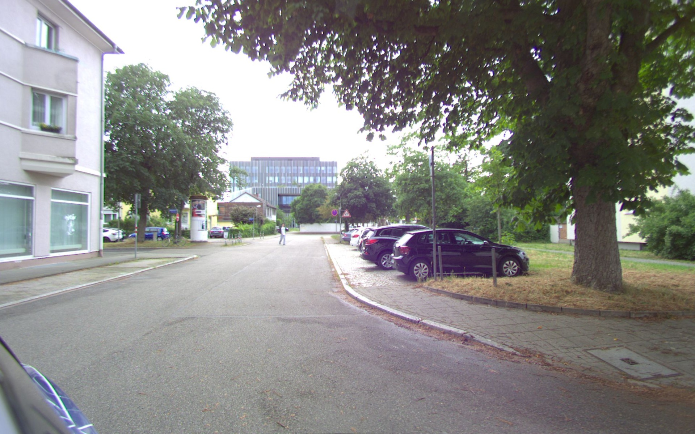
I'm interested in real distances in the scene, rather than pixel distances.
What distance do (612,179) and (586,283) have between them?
7.66 feet

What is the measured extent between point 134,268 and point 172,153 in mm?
14959

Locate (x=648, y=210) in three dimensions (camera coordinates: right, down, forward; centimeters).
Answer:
(482, -8, 568)

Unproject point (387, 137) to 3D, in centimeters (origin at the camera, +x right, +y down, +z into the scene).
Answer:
(107, -181, 860)

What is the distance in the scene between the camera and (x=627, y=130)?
5.29 metres

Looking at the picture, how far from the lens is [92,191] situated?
16.9 metres

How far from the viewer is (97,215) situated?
56.7 feet

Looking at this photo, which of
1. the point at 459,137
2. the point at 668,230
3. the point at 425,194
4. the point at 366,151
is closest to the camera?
the point at 459,137

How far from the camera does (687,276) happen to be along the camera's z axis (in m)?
8.89

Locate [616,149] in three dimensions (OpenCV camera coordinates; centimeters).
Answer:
(426, -100, 561)

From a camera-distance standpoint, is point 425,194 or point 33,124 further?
point 425,194

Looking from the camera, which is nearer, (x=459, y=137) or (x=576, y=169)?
(x=576, y=169)

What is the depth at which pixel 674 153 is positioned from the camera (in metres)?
5.56

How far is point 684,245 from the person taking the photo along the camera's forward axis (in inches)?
575

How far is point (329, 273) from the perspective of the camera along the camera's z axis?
12988 millimetres

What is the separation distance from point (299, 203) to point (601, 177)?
231 ft

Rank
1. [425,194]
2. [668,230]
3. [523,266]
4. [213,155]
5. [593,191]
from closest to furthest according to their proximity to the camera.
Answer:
[593,191], [523,266], [668,230], [425,194], [213,155]

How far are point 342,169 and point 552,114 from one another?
29953 mm

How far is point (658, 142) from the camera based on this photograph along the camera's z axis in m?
6.76

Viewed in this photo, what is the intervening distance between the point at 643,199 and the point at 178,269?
13598 millimetres

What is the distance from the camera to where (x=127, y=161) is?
24.7 m

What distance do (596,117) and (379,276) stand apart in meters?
7.11

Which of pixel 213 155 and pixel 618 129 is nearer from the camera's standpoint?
pixel 618 129
